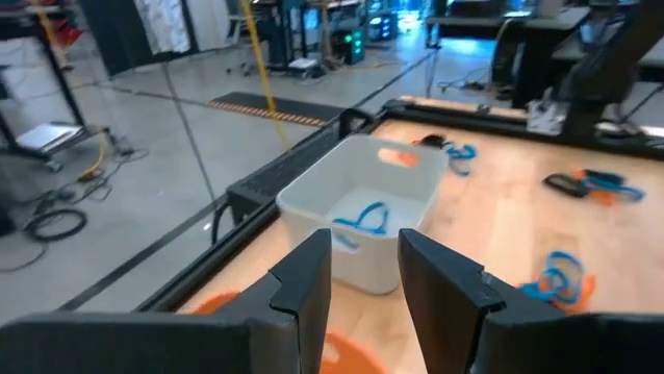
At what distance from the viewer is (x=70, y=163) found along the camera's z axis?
8.290ft

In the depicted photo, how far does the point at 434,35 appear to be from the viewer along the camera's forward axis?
1246 millimetres

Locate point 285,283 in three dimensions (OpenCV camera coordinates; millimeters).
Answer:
(-9, 20, 69)

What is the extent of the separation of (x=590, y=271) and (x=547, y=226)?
77mm

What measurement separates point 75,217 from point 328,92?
8.793ft

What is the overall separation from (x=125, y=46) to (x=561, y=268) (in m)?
5.41

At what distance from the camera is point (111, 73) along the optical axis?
438.9cm

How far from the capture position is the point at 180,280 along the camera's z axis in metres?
0.34

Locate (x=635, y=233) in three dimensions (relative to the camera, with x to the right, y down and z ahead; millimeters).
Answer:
(368, 57, 401)

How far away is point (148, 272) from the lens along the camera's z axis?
1.56 m

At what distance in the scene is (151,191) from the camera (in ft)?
7.10

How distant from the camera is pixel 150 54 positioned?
186.88 inches

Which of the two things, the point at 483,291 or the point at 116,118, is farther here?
the point at 116,118

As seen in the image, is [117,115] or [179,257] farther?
[117,115]

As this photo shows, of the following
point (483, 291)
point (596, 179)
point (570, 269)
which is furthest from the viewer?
point (596, 179)

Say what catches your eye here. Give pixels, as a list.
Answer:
- blue band [363, 221]

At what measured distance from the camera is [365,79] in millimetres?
4208

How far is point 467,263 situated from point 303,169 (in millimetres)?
1070
